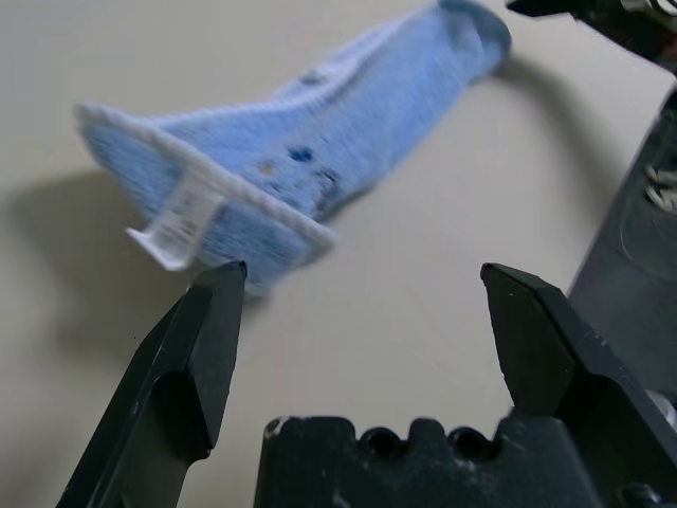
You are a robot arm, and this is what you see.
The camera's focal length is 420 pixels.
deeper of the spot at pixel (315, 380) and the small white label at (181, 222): the spot at pixel (315, 380)
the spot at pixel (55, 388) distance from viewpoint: 16 cm
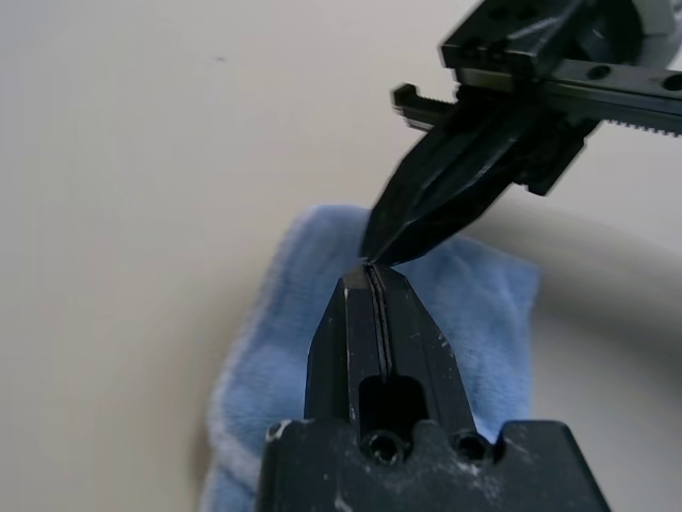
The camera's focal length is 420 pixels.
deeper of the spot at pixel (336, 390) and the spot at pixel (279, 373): the spot at pixel (279, 373)
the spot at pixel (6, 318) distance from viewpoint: 21 cm
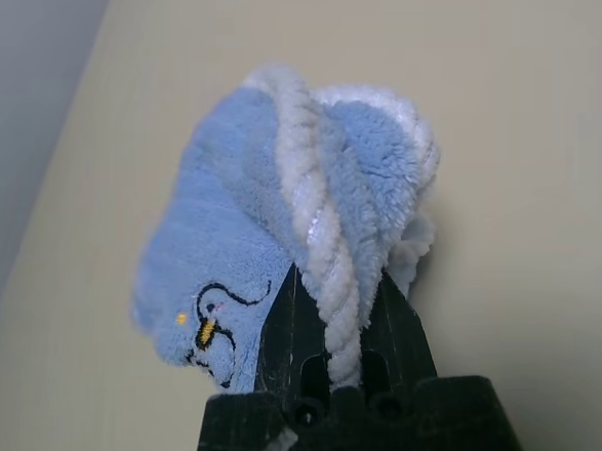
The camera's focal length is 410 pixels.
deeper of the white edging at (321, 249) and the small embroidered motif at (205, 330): the small embroidered motif
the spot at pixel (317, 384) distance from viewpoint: 8 cm
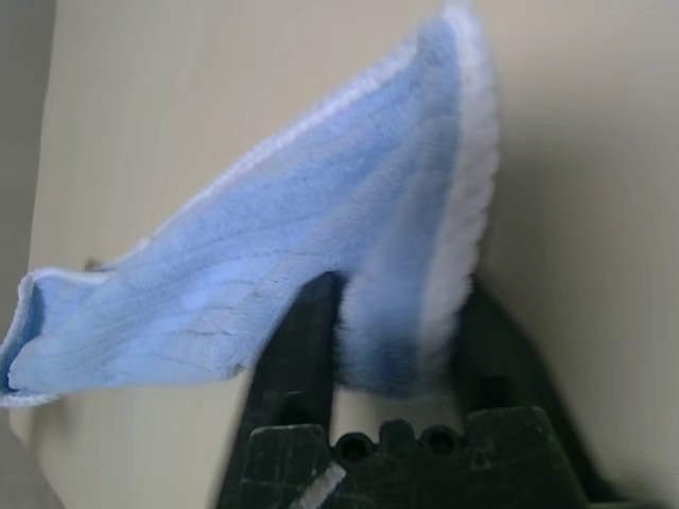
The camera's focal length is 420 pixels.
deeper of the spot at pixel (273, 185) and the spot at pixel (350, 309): the spot at pixel (273, 185)
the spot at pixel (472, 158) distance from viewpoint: 11 cm
